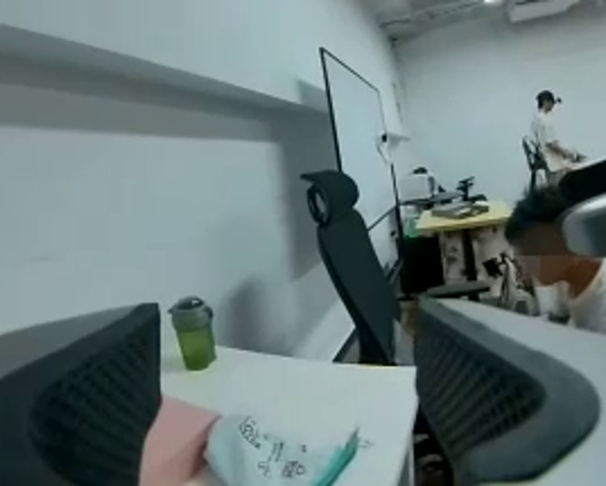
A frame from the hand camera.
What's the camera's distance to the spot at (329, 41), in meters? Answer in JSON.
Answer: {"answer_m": 1.91}
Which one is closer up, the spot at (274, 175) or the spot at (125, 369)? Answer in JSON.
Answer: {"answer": "spot at (125, 369)"}
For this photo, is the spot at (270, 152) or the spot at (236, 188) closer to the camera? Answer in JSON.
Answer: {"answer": "spot at (236, 188)"}
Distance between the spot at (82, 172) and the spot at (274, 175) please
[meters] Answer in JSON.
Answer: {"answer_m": 0.93}
